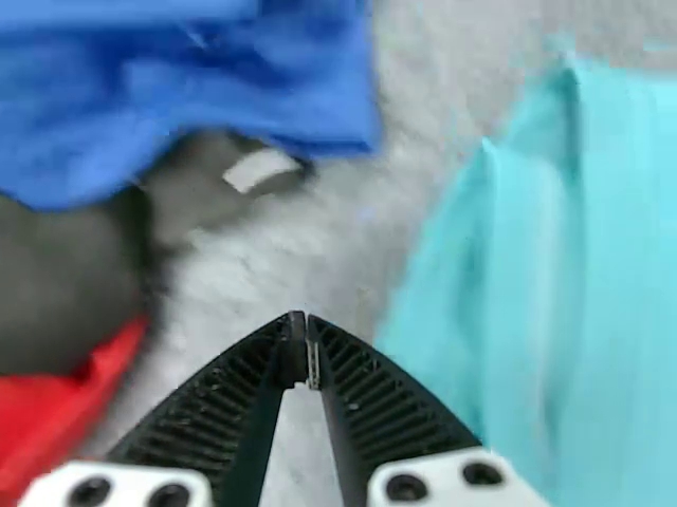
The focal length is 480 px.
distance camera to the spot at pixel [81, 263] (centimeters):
13.5
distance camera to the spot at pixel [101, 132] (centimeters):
13.6
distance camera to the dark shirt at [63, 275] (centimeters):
13.5
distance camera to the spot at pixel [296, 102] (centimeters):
13.9
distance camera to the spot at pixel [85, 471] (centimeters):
7.3
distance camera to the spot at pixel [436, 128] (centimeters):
13.8
